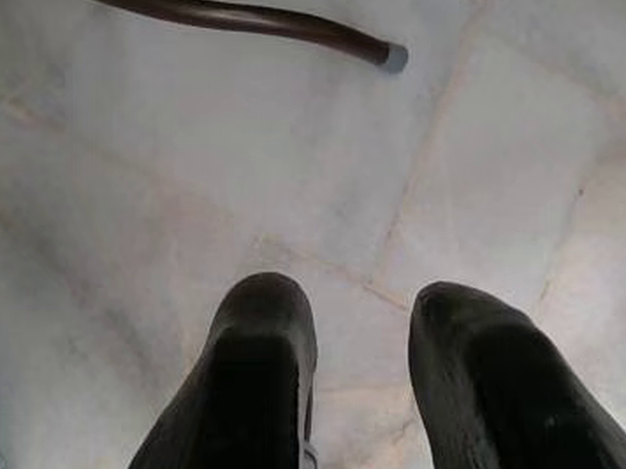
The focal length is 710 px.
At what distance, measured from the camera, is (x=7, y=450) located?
24.92 inches

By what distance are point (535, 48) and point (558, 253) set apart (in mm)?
199

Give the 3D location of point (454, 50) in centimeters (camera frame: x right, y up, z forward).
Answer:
(13.5, 17.6, 68.8)

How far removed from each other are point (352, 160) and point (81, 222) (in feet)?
0.853

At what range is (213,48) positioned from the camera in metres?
0.678

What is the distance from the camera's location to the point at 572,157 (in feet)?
2.229

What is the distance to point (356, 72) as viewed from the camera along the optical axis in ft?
2.237

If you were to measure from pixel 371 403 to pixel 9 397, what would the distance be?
1.089 feet

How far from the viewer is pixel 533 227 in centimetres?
67.0

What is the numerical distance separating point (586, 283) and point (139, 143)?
0.437m

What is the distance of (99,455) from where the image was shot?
24.96 inches

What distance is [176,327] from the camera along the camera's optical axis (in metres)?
0.650

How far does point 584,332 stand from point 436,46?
30.2cm

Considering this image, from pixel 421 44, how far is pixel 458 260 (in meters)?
0.210

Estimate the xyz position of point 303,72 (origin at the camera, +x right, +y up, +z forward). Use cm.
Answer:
(-0.9, 15.3, 68.0)

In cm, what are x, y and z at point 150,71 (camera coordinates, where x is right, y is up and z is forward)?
(-15.5, 15.5, 67.4)

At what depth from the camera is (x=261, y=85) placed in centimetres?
67.7

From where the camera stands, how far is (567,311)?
661 millimetres
